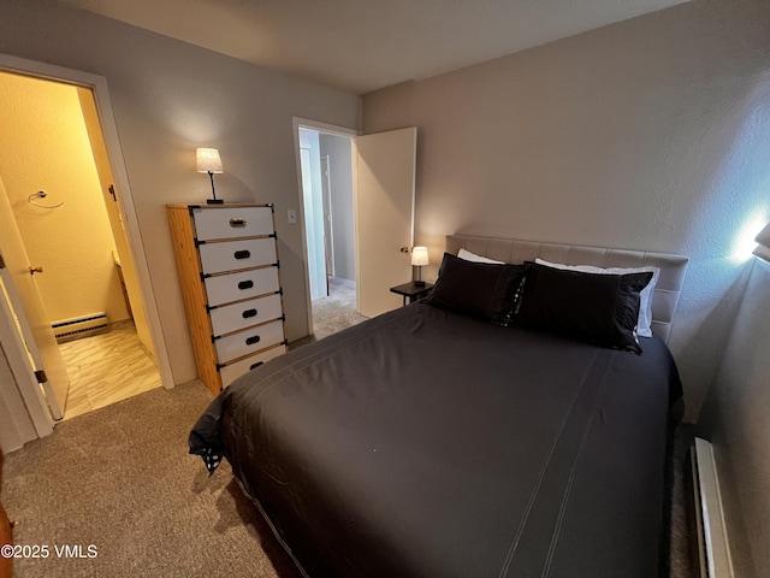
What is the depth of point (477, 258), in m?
2.42
